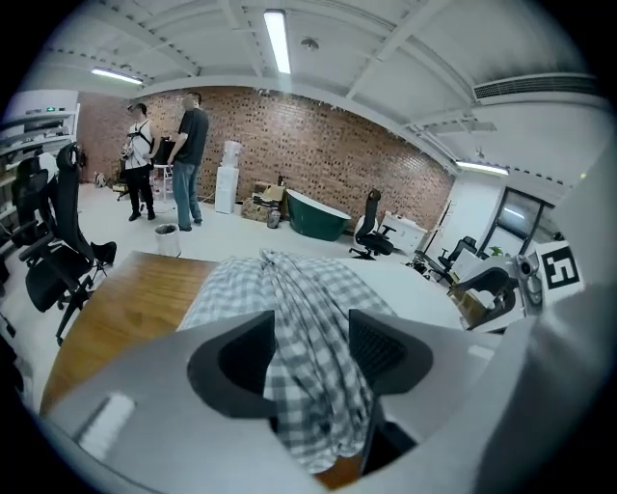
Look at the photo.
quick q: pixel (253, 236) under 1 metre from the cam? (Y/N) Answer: N
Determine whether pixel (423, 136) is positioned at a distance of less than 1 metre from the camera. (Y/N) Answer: N
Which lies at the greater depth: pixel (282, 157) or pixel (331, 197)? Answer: Of pixel (282, 157) and pixel (331, 197), the more remote from the camera is pixel (331, 197).
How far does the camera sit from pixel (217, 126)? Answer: Pixel (217, 126) sits 2.21 metres from the camera.
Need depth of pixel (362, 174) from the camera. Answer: Judging by eye, pixel (362, 174) is 3.03 metres from the camera.
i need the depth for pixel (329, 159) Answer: Judging by eye, pixel (329, 159) is 2.81 metres from the camera.
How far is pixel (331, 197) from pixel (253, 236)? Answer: The straight-line distance between pixel (331, 197) and pixel (253, 236) is 1.90 metres.
